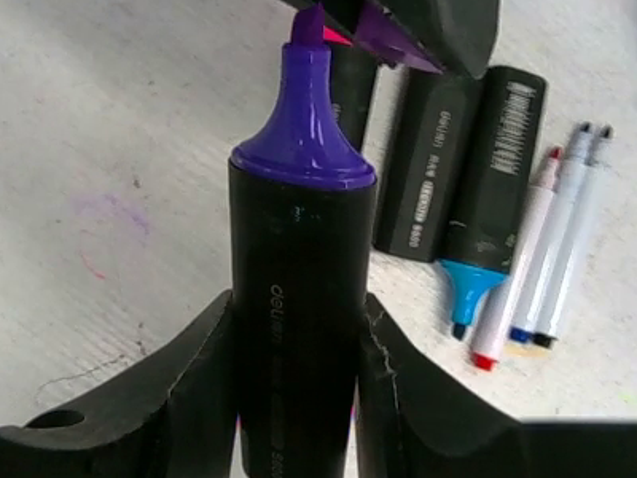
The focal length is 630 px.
Measured from the camera, the spot at (537,128) is 22.6 centimetres away.
The distance between the camera and the spot at (349,148) comes out to 11.3 centimetres.
Measured from the camera, the spot at (398,11) is 10.7 centimetres away.
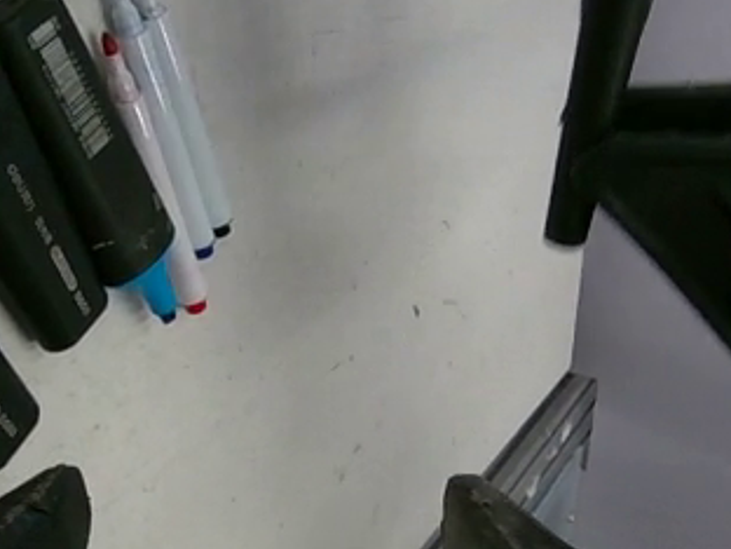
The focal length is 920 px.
Measured from the camera, the spot at (486,388) is 56.5 centimetres away.
The distance between the camera and the spot at (397,414) comes out to 45.3 centimetres.
Measured from the camera, the spot at (554,489) is 74.7 centimetres away.
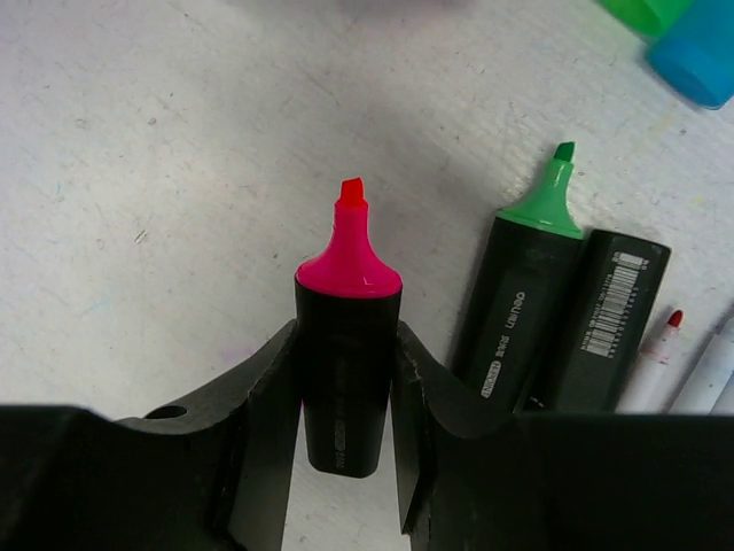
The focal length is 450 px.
Measured from the camera, the spot at (106,21) is 16.6 centimetres away.
The distance between the camera and the spot at (323,77) comes out to 15.4 centimetres.
Measured from the camera, the spot at (369,72) is 15.1 centimetres away.
